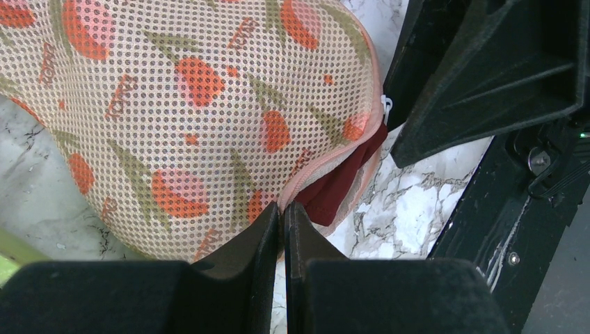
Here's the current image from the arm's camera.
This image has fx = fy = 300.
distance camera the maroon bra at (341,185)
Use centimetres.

Estimated at 15.5 centimetres.

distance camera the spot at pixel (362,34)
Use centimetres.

Estimated at 16.8 centimetres.

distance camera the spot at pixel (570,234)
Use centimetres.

Estimated at 30.5 centimetres.

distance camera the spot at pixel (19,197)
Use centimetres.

Estimated at 16.7 centimetres.

